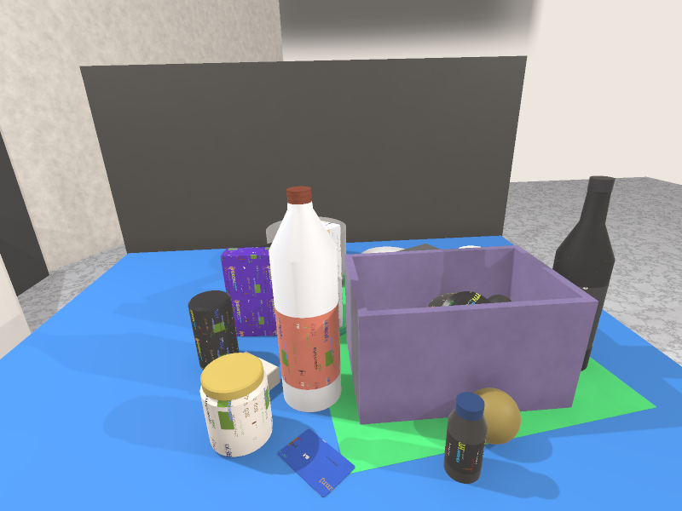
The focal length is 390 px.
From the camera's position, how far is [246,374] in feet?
1.54

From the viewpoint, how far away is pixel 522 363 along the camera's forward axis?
1.661ft

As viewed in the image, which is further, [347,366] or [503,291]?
[503,291]

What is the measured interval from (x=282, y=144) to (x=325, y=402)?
0.76 meters

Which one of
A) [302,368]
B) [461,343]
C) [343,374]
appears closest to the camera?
[461,343]

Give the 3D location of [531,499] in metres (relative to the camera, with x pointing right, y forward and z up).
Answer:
(0.209, 0.422, -0.267)

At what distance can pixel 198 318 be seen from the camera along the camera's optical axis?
592 millimetres

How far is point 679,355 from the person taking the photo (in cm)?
175.1

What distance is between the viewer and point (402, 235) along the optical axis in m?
1.21

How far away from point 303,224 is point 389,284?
0.25 meters

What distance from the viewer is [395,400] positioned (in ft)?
1.68

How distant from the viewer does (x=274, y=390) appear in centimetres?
59.1

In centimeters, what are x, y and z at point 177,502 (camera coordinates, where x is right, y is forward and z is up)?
(-18.2, 42.9, -27.6)

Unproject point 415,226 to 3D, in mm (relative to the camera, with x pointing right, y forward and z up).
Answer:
(232, 1199, 92)

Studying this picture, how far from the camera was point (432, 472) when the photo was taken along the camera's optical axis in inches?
17.94

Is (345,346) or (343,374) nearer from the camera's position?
(343,374)

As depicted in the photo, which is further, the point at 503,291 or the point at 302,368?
the point at 503,291

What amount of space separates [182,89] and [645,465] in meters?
1.18

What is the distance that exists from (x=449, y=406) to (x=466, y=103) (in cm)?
85.9

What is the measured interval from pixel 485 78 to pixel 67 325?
1.17 m

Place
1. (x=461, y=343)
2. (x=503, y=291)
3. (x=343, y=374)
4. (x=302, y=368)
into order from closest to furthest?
1. (x=461, y=343)
2. (x=302, y=368)
3. (x=343, y=374)
4. (x=503, y=291)

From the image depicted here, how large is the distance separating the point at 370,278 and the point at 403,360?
191mm

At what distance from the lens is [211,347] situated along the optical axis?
24.04 inches
